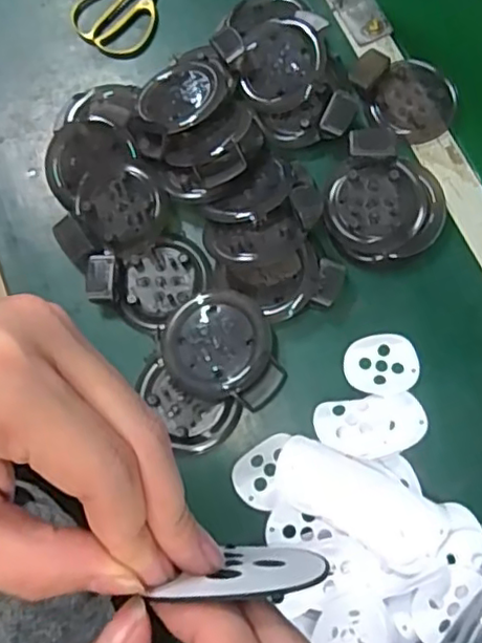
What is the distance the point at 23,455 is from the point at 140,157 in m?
0.467

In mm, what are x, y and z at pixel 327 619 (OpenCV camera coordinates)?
(65, 216, 483)

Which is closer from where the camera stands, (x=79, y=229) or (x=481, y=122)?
(x=79, y=229)

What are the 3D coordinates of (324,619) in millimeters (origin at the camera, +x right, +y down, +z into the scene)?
(62, 215, 483)

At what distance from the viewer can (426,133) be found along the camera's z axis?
23.33 inches

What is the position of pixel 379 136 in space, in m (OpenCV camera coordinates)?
(0.122, -0.163, 0.547)

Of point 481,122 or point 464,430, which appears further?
point 481,122

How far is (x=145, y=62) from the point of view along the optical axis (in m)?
0.648

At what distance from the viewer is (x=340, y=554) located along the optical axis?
19.71 inches

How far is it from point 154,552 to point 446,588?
1.196ft

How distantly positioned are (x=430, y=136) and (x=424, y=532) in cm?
35.3

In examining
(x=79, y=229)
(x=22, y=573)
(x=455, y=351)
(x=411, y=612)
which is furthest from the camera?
(x=79, y=229)

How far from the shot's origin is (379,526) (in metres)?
0.499

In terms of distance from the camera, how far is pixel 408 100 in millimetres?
609

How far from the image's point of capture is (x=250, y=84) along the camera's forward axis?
603mm

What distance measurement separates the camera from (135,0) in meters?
0.665

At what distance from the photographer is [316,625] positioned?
1.580ft

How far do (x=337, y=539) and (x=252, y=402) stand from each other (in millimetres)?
125

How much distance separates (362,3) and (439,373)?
0.386 m

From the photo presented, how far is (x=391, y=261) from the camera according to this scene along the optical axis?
1.872ft

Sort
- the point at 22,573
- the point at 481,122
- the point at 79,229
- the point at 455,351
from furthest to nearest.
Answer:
1. the point at 481,122
2. the point at 79,229
3. the point at 455,351
4. the point at 22,573

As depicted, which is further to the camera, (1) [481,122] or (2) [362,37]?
(1) [481,122]

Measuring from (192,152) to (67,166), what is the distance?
11.9 centimetres
